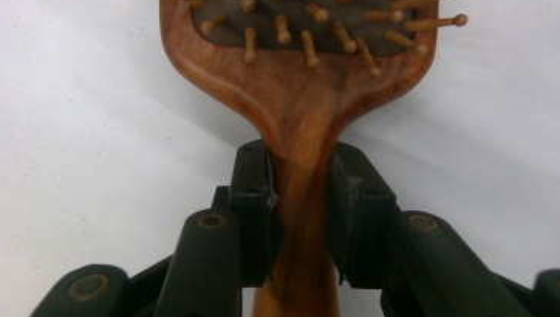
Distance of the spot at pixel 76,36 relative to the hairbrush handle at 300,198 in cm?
9.6 cm

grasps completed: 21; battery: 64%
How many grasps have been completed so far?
21 grasps

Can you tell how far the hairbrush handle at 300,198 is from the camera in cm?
8.1 cm

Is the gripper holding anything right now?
Yes, it has the handle of a wooden hairbrush between its fingers.

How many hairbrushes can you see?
One

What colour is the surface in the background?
The background surface is white.

